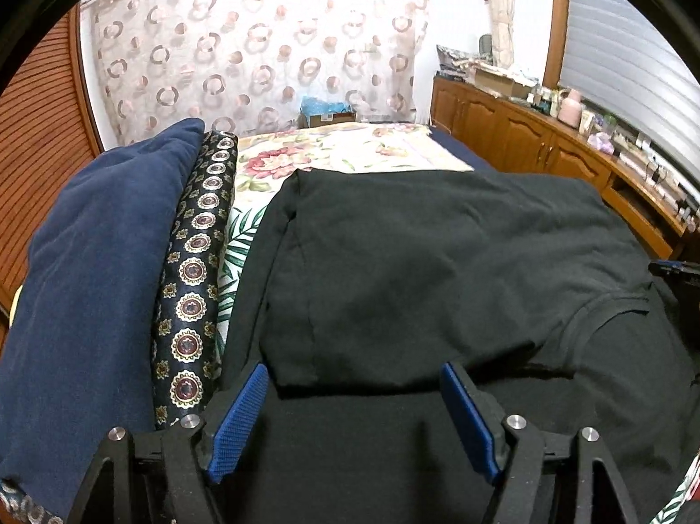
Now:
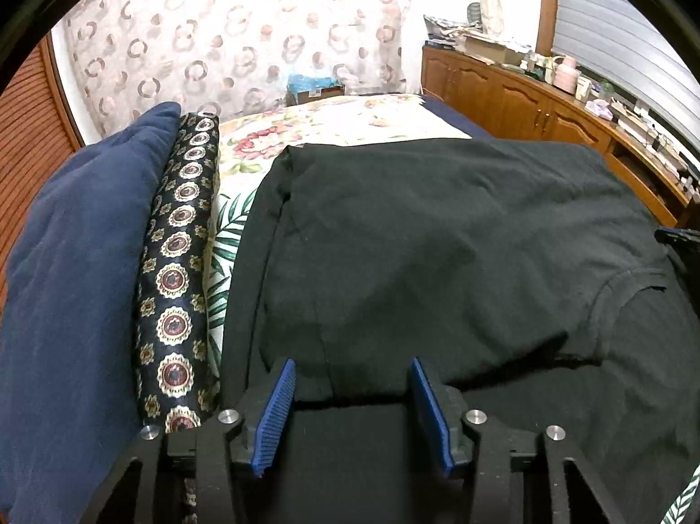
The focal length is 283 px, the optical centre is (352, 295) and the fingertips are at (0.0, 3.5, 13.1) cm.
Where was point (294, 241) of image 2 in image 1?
[295, 254]
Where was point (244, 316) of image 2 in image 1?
[249, 312]
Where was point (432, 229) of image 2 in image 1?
[417, 250]
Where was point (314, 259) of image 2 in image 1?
[311, 269]
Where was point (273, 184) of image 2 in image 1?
[281, 203]
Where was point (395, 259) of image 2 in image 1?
[381, 273]
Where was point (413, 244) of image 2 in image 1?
[398, 262]
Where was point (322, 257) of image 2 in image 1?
[318, 268]
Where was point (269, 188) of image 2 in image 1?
[277, 207]
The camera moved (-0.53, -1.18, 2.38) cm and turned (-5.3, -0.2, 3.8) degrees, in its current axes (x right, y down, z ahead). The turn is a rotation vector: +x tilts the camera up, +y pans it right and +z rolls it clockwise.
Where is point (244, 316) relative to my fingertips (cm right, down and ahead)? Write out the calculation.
Same point in image 1: (249, 312)
Lens distortion: small
With the camera's turn undone = (249, 312) rotated by (5.3, 0.2, -3.8) degrees = (251, 293)
Parallax in y = 293 - 316 = -23 px
Pixels from centre = 293 - 295 = -2 px
Depth = (focal length * move down - pixels from centre * move ahead) / parallax = (283 * (-1.18) - (-2) * 2.38) / (-23) = (-333.94 - (-4.76)) / (-23) = -329.18 / (-23) = 14.3 cm
Right of the camera: about -5.7 cm
Down from the camera: about 1.1 cm
From the fingertips = (right, down, depth) - fingertips = (-5.7, 1.1, 14.3) - (0.0, 3.5, 13.1) = (-5.7, -2.4, 1.2) cm
Between the fingers? no
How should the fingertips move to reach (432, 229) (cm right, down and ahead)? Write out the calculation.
Same point in image 1: (417, 250)
Lens distortion: too large to triangulate
Depth by eye: about 14.9 cm
Right of the camera: about 4.5 cm
Down from the camera: about -3.7 cm
From the fingertips = (right, down, depth) - fingertips = (4.5, -3.7, 14.9) - (0.0, 3.5, 13.1) = (4.5, -7.2, 1.8) cm
Between the fingers? no
